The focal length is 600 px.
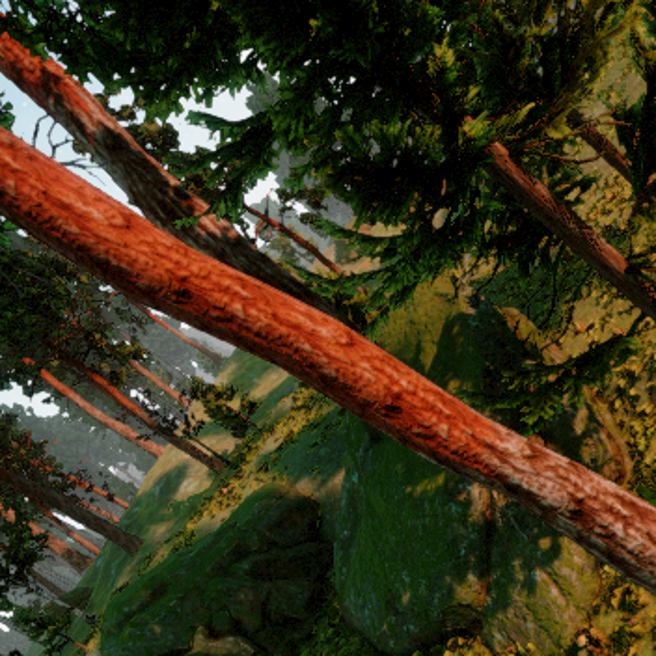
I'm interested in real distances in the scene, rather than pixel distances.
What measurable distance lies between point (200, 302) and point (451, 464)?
2.33 m

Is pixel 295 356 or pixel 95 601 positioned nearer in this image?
pixel 295 356

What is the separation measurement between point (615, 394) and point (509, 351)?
3.68 meters

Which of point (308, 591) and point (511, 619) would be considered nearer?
point (511, 619)

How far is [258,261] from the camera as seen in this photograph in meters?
16.1

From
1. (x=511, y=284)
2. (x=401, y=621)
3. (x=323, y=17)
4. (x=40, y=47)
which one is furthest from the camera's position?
(x=511, y=284)

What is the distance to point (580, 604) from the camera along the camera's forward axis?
36.8ft

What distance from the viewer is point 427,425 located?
15.2 feet

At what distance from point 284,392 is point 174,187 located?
35.4 meters

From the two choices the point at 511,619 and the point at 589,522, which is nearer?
the point at 589,522

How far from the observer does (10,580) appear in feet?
123

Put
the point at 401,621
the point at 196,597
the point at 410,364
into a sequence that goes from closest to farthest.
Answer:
the point at 401,621, the point at 410,364, the point at 196,597

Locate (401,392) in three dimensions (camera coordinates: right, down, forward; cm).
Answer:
(60, 53, 465)

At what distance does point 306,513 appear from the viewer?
2160cm

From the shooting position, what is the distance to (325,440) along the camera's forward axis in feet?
83.5

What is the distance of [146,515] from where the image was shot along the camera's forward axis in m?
45.4

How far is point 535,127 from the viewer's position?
10243 mm

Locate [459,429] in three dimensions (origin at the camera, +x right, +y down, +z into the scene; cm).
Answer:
(106, 83, 462)

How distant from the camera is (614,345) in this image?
995 cm

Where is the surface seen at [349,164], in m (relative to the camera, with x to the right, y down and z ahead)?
(0.31, -1.79, 7.17)

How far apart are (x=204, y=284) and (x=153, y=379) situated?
64391 mm

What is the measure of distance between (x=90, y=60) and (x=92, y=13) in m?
0.70

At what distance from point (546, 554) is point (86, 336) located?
3299 centimetres
